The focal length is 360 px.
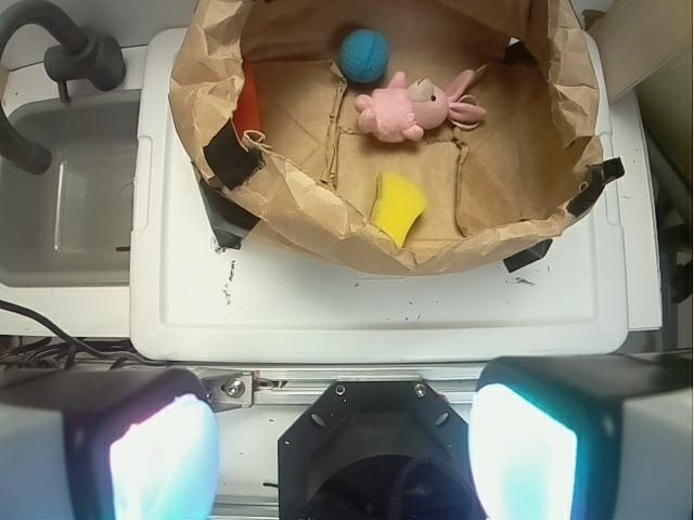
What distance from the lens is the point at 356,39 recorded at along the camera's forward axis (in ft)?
0.89

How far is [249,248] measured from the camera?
0.963 ft

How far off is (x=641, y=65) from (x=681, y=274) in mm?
184

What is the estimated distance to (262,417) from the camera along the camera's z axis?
286 millimetres

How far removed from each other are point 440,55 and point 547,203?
0.506ft

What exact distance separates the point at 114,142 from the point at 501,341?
1.361 feet

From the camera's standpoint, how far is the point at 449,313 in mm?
285

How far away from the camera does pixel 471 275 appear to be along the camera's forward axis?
0.29m

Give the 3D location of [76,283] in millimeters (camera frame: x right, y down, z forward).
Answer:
(-240, 17, 326)

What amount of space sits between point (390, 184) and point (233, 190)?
12.8cm

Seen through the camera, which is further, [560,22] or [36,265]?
[36,265]

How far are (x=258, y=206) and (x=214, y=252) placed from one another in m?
0.12

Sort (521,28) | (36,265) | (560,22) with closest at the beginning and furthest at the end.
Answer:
(560,22) → (521,28) → (36,265)

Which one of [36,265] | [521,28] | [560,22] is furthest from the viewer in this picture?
[36,265]

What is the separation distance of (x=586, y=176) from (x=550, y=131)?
10.2 centimetres

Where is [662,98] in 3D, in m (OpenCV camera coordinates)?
(0.297, -0.150, 0.282)

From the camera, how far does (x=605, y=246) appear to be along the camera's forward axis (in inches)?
11.30

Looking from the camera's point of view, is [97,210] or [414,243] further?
[97,210]

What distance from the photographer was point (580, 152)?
0.20m

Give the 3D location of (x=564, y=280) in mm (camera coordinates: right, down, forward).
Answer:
(193, 12, 286)

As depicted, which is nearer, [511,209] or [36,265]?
[511,209]

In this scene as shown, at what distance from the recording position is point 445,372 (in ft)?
0.93

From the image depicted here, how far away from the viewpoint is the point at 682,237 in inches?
11.39
